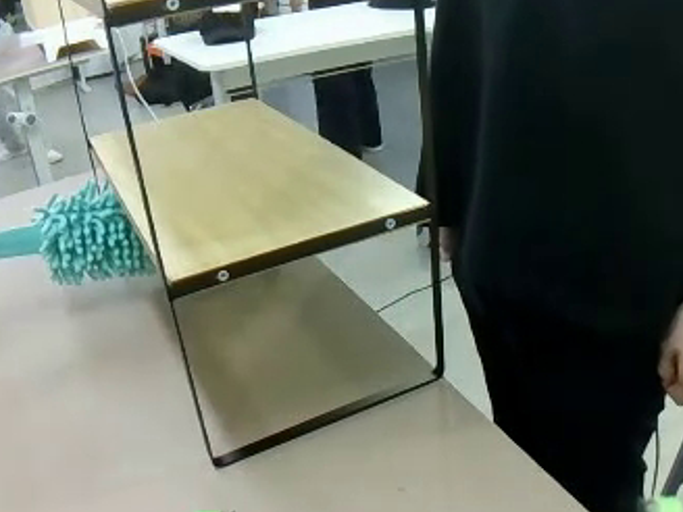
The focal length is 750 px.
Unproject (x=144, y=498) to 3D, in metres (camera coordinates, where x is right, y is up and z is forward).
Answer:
(-0.152, -0.182, 0.538)

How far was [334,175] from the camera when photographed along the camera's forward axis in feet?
2.04

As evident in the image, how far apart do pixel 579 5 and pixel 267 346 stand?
0.41 meters

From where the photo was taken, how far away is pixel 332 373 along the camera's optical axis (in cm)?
65.3

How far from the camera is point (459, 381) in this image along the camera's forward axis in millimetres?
2071

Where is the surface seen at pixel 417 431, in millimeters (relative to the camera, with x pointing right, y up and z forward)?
(58, -136, 570)

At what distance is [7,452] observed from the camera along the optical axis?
59.7 cm

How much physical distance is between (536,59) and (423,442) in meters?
0.32

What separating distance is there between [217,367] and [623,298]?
371mm

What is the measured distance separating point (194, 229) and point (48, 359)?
28.2 cm

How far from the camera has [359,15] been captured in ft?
7.89

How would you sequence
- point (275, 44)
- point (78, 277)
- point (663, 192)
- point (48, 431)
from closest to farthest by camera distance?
point (663, 192) < point (48, 431) < point (78, 277) < point (275, 44)

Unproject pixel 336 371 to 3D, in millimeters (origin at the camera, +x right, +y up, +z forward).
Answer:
(-5, -101, 657)

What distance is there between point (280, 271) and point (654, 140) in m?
0.43

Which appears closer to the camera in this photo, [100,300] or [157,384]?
[157,384]

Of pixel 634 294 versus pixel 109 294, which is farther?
pixel 109 294

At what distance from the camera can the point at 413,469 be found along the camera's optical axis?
21.06 inches

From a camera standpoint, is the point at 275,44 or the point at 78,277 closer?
the point at 78,277

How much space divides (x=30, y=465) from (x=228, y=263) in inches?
10.44

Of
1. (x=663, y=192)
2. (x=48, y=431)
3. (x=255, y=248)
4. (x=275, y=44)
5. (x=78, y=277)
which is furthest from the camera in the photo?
(x=275, y=44)

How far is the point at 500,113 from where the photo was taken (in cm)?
64.8

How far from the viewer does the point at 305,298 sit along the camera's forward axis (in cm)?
77.0

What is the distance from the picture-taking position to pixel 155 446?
0.59m
